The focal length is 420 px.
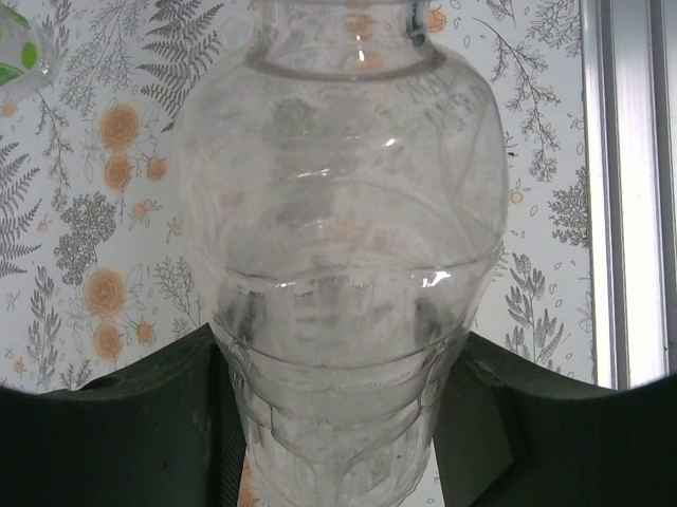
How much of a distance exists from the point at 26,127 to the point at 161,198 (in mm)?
168

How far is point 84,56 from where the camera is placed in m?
0.380

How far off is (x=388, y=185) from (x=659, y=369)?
0.210m

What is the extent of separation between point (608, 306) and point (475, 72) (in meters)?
0.185

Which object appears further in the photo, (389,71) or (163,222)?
(163,222)

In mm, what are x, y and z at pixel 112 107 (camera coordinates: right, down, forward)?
(-199, -132, 368)

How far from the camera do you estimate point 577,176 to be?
0.276 metres

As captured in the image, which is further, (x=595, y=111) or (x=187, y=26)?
(x=187, y=26)

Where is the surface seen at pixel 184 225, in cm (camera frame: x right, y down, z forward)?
(-12.4, -2.4, 34.3)

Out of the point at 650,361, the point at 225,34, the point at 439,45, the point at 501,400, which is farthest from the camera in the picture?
the point at 225,34

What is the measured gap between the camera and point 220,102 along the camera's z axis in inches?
12.62

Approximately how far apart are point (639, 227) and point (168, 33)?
0.397 m

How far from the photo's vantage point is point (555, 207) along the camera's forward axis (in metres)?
0.278

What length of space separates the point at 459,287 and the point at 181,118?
0.265 m

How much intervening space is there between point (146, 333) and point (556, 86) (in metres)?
0.365

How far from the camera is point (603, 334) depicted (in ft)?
0.875

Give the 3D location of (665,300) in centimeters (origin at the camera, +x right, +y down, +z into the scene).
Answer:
(21.1, 2.9, 26.1)

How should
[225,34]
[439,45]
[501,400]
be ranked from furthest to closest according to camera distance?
[225,34], [439,45], [501,400]

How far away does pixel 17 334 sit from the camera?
1.231 feet

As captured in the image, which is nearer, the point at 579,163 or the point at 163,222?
the point at 579,163

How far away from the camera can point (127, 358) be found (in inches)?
13.62

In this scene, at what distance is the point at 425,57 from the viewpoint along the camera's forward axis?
30.4cm

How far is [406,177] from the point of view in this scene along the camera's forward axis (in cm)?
29.5
